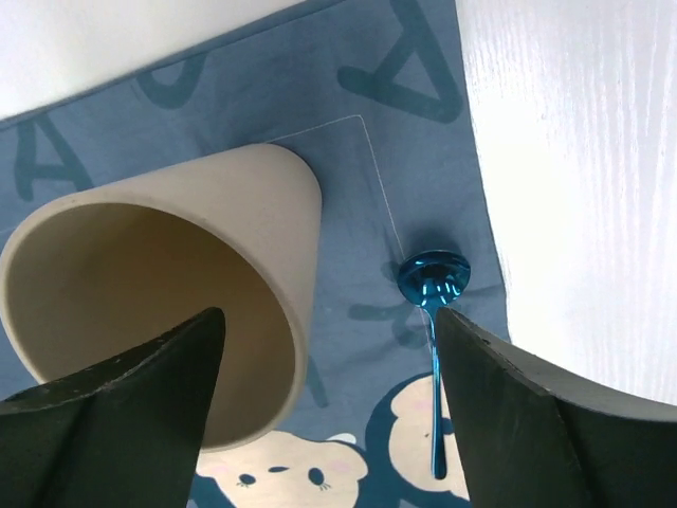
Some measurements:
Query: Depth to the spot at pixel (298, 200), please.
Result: 16.6 cm
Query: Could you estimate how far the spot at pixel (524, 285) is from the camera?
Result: 23.5 cm
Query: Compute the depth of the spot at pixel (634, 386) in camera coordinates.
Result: 26.2 cm
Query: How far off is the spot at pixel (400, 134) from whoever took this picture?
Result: 20.3 cm
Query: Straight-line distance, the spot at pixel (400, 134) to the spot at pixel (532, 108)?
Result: 6.2 cm
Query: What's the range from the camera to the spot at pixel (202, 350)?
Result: 12.5 cm
